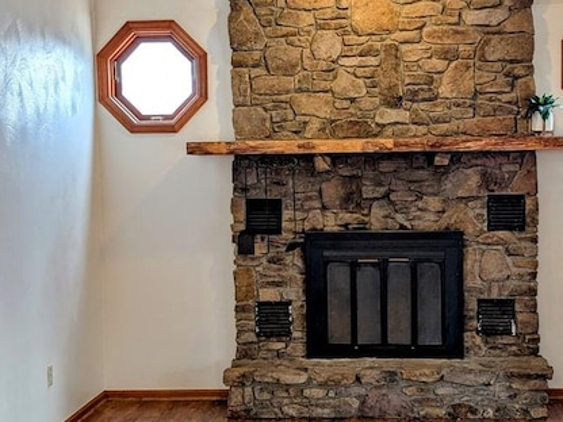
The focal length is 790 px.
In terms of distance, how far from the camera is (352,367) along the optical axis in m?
4.87

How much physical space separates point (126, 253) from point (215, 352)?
885 millimetres

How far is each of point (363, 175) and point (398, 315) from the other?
36.2 inches

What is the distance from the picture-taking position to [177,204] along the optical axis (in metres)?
5.27

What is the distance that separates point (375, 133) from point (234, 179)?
948mm

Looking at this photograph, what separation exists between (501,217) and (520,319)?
2.16ft

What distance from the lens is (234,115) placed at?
512 cm

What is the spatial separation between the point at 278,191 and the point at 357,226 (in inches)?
22.0

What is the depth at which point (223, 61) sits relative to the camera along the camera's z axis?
17.1ft

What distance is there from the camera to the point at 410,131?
4980mm

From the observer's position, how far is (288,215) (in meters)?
5.08

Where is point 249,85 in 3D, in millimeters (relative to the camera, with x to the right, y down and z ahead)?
(-202, -800, 5108)

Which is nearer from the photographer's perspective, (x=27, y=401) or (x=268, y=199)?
(x=27, y=401)

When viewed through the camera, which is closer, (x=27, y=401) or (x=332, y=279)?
(x=27, y=401)

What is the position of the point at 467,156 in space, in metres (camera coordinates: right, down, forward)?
(1.17, -0.34, 4.95)

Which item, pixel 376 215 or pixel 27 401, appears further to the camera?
pixel 376 215

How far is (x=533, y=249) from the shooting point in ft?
16.2

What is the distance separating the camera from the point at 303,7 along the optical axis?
5.04 m

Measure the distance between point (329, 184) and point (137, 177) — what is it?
128 centimetres

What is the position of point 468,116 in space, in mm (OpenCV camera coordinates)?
(1177, -591, 4951)

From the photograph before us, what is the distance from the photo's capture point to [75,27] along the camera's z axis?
4917 millimetres
